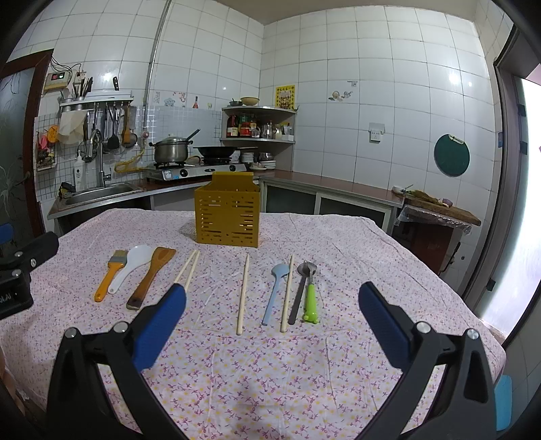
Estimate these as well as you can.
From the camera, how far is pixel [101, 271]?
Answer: about 1.0 feet
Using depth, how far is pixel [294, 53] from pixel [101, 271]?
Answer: about 8.2 feet
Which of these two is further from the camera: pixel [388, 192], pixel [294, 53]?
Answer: pixel [294, 53]
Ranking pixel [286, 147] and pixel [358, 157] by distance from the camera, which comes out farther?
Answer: pixel [286, 147]
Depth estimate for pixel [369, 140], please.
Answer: about 5.2 feet
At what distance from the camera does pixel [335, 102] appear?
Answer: about 5.5 feet
